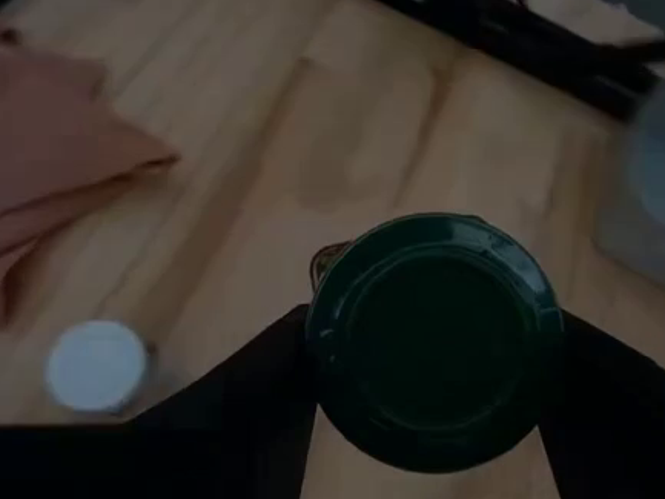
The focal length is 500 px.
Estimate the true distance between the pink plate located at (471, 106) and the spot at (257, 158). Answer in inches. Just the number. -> pink plate not found
